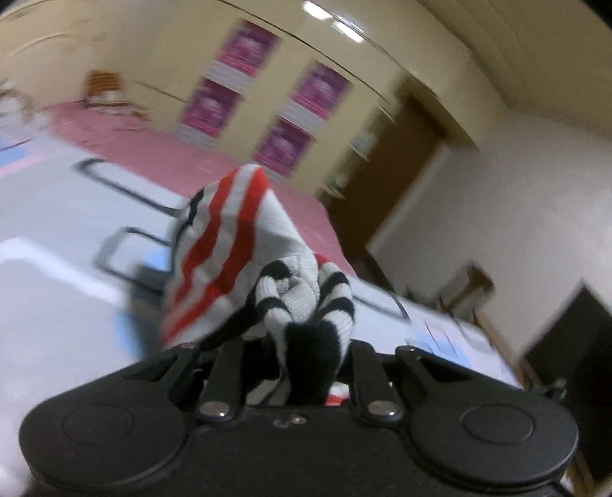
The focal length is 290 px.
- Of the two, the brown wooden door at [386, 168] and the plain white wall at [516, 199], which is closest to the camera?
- the plain white wall
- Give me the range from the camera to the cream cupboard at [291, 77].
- 2.12 m
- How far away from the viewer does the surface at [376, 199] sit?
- 3.43 m
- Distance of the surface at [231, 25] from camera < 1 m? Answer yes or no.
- no
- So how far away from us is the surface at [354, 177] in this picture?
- 3.22 m
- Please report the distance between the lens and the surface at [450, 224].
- 2.82 m
